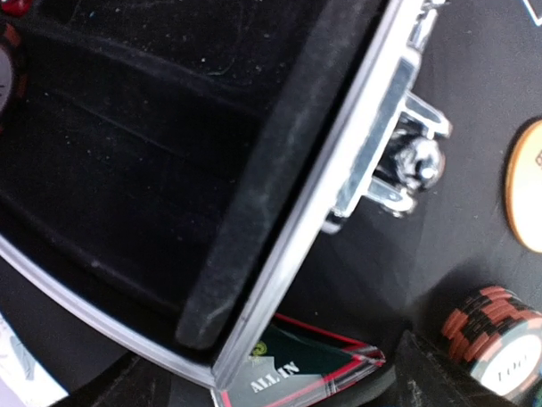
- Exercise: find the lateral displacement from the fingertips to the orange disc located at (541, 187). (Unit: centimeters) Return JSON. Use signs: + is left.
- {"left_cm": -8.9}
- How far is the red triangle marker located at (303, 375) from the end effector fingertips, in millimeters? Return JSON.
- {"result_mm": 18}
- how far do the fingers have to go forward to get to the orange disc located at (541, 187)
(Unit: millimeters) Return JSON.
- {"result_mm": 11}
